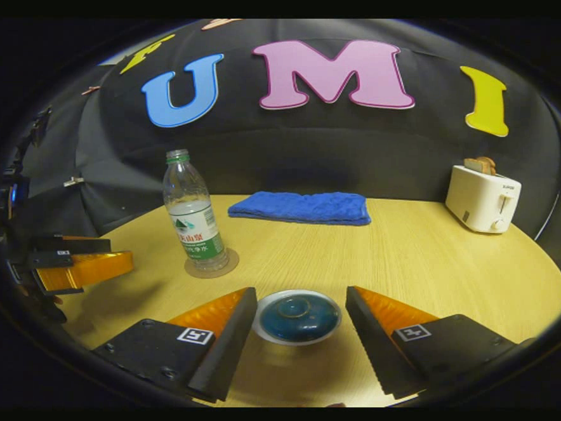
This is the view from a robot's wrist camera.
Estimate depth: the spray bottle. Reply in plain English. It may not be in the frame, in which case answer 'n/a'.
n/a
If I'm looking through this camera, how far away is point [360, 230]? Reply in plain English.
Looking through the camera, point [360, 230] is about 41.1 centimeters away.
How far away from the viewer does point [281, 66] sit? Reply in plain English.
From where the picture was taken, point [281, 66] is about 39.6 centimeters away.
